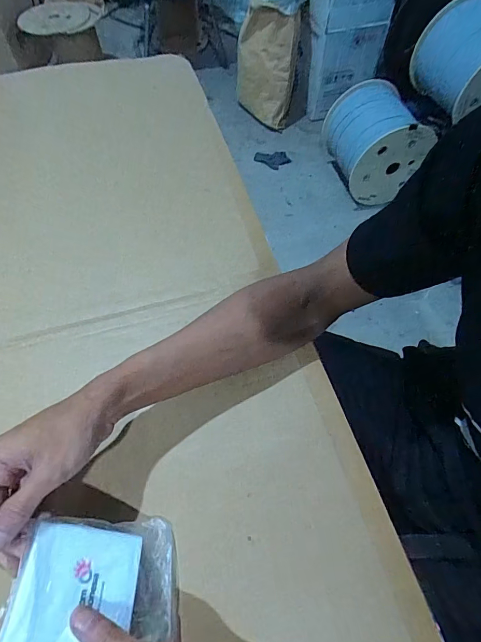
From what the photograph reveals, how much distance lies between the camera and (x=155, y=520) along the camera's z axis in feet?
1.167

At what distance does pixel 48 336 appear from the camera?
18.29 inches

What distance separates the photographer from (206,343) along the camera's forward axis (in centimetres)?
37.4

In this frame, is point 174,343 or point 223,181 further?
point 223,181

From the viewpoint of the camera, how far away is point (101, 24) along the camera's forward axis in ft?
6.650

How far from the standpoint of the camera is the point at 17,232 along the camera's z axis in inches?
21.30

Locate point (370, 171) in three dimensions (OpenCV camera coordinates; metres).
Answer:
(0.503, -0.577, 1.469)

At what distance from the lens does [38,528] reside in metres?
0.294

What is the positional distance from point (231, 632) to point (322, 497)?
136 millimetres

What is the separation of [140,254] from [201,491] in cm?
31.7

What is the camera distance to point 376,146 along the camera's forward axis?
138.1 centimetres

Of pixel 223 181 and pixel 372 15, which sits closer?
pixel 223 181

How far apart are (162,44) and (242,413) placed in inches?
103.20

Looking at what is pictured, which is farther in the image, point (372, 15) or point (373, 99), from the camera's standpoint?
point (372, 15)

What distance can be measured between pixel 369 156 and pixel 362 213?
238mm

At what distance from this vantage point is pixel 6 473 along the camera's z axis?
29.6 cm

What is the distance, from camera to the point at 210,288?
50.1 centimetres

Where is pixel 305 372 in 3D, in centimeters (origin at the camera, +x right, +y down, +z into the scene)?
(7.4, 5.9, 43.3)

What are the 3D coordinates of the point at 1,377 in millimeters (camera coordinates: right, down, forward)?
(-273, 65, 434)

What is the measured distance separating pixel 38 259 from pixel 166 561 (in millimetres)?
413

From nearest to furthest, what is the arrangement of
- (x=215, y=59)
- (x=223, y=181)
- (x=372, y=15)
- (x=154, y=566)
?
(x=154, y=566) → (x=223, y=181) → (x=372, y=15) → (x=215, y=59)

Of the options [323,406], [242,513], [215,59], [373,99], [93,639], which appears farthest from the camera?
[215,59]

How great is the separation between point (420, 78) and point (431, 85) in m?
0.054
